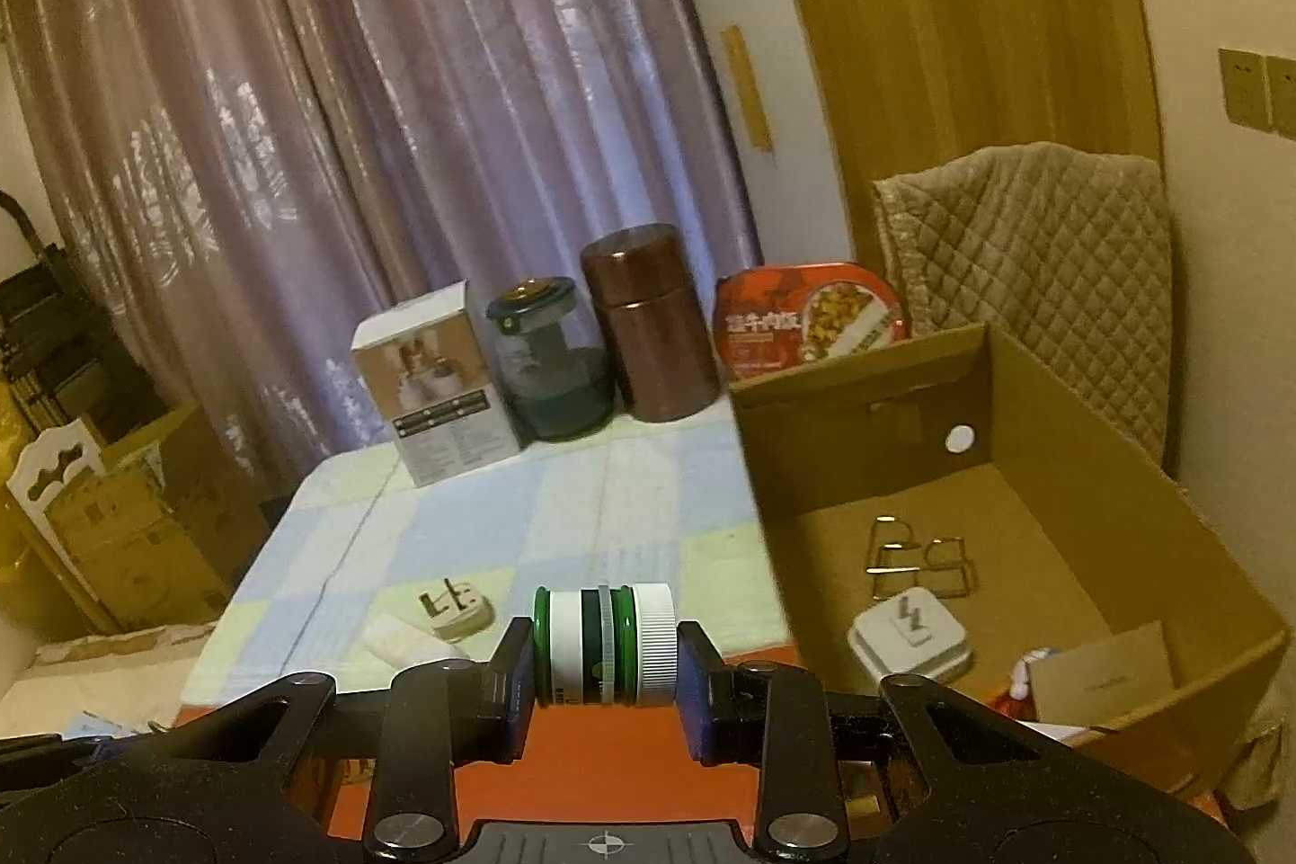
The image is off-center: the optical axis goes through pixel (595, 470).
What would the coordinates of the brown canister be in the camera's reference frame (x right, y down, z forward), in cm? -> [3.8, -20.0, 66.0]
